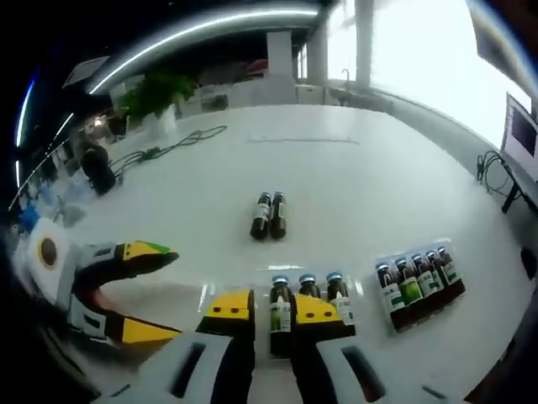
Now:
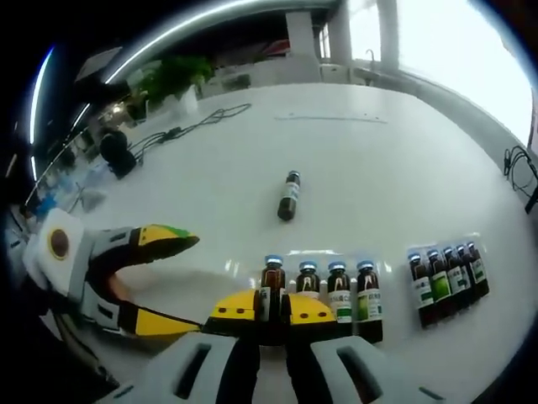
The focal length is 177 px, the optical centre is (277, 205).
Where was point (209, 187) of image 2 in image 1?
[186, 207]
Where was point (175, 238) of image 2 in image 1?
[156, 254]
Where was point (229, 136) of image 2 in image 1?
[205, 158]
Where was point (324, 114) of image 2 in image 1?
[297, 136]
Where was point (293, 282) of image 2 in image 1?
[266, 295]
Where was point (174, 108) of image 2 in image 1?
[153, 127]
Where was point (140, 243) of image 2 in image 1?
[125, 258]
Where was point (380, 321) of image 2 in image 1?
[353, 326]
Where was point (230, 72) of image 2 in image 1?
[209, 92]
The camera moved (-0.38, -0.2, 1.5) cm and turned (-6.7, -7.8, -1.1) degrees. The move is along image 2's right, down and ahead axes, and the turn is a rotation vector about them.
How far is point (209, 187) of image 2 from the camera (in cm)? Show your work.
In image 1: (186, 207)
Lens distortion: too large to triangulate
Depth by eye ~ 24.7 cm
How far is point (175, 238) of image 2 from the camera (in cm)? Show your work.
In image 1: (156, 254)
Lens distortion: too large to triangulate
Depth by eye ~ 11.9 cm
